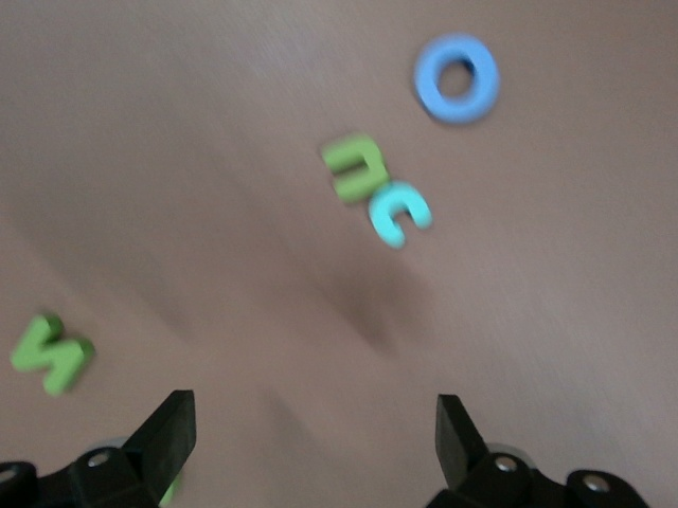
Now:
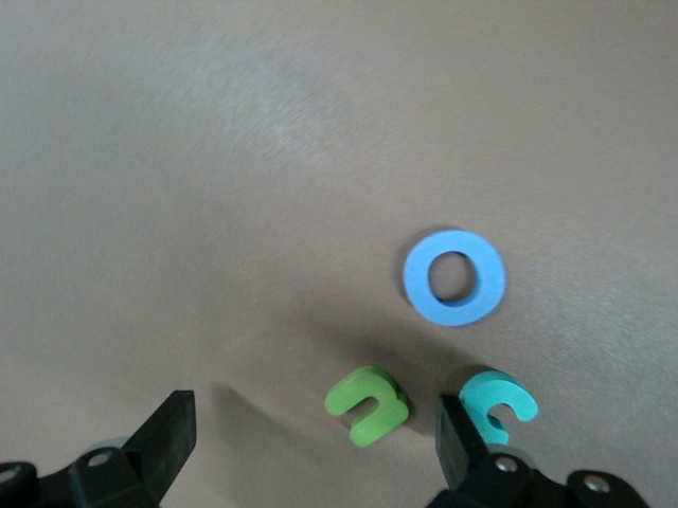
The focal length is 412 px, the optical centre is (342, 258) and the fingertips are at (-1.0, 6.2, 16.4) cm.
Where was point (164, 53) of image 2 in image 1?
out of view
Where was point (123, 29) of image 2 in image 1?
out of view
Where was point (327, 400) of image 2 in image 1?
[326, 152]
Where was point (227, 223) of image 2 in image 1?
out of view
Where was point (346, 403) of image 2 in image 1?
[341, 158]
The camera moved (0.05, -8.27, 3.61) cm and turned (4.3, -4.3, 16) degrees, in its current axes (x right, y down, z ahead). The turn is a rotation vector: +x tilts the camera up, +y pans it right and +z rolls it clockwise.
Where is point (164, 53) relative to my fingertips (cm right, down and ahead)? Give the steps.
In image 1: out of view, so can't triangulate
Estimated depth ≈ 15.0 cm
Right of the camera = (x − centre x) × depth / focal length = (164 − 342) × 15.0 / 412 = -6.5 cm
Down from the camera = (y − centre y) × depth / focal length = (53 − 258) × 15.0 / 412 = -7.5 cm
Offset = (right, down, depth) − fingertips = (-6.5, -7.5, 15.0) − (-1.0, 6.2, 16.4) = (-5.5, -13.7, -1.4) cm
Would the fingertips close on that exact spot? no
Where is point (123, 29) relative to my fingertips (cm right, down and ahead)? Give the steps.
In image 1: out of view, so can't triangulate
Estimated depth ≈ 15.1 cm
Right of the camera = (x − centre x) × depth / focal length = (123 − 342) × 15.1 / 412 = -8.0 cm
Down from the camera = (y − centre y) × depth / focal length = (29 − 258) × 15.1 / 412 = -8.4 cm
Offset = (right, down, depth) − fingertips = (-8.0, -8.4, 15.1) − (-1.0, 6.2, 16.4) = (-7.0, -14.6, -1.3) cm
Would the fingertips close on that exact spot? no
